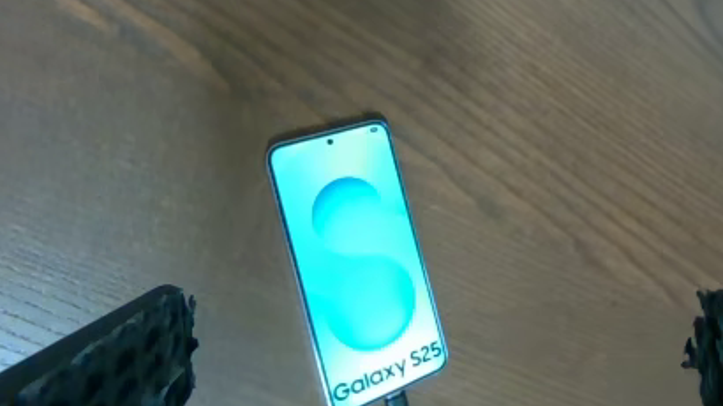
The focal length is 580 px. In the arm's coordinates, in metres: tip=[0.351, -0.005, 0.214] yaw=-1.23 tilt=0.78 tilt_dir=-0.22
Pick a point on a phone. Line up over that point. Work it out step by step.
Phone: at (380, 348)
Spot straight below the gripper: (230, 253)
Offset right in the picture ≈ 0.079 m
Offset up in the picture ≈ -0.050 m
Picture right, in the arm's axes = (cos(yaw), sin(yaw)) = (cos(-1.23), sin(-1.23)) = (0.334, -0.942)
Picture up, in the arm's axes = (-sin(yaw), cos(yaw)) = (0.942, 0.334)
Move = offset right × picture right + offset up × picture up = 0.079 × (0.334, -0.942) + (-0.050) × (0.942, 0.334) = (-0.021, -0.091) m
Goal = tip + move = (0.351, -0.005) + (-0.021, -0.091) = (0.330, -0.096) m
Length of the move = √((-0.021)² + (-0.091)²) = 0.093 m
Lined up already (within 0.02 m)? 0.093 ≥ 0.02, so no
